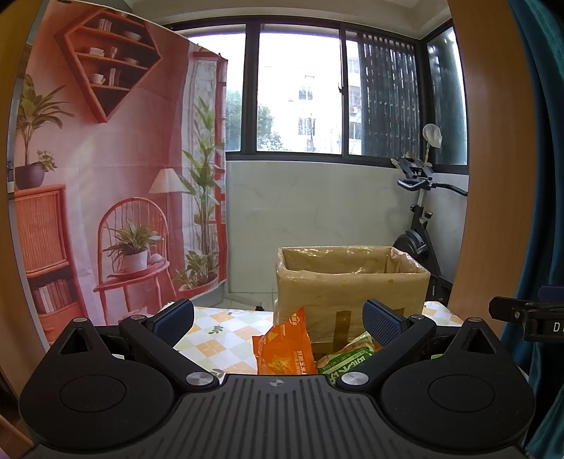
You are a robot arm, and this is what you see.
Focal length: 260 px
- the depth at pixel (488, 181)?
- roughly 579 mm
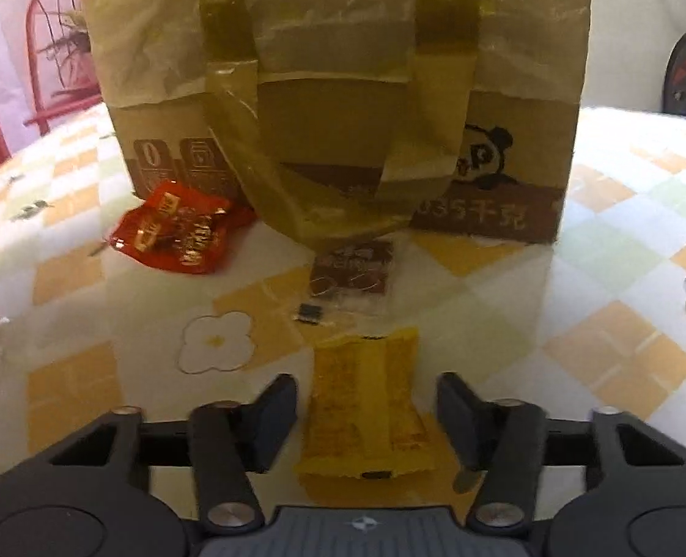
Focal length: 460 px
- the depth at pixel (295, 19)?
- roughly 191 mm
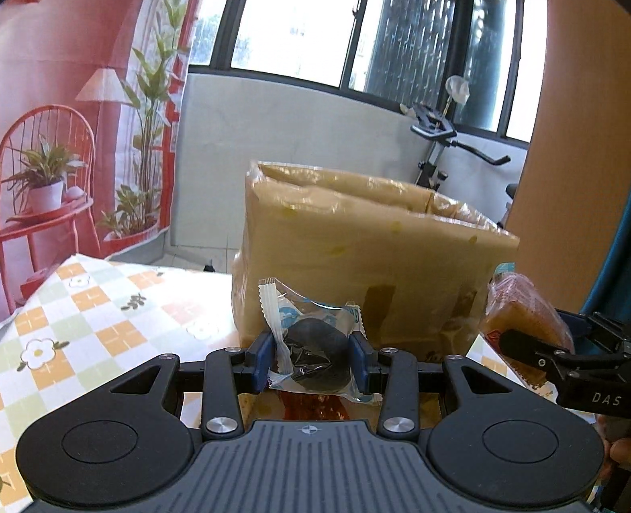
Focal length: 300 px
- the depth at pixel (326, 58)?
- roughly 1527 mm
